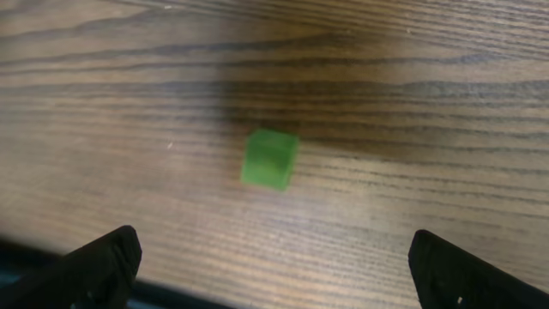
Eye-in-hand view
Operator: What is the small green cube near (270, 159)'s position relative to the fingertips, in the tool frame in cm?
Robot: 0.3cm to the left; 0.2cm up; 5.8cm forward.
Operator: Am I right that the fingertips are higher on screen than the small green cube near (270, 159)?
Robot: No.
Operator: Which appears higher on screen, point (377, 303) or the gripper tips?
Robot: The gripper tips.
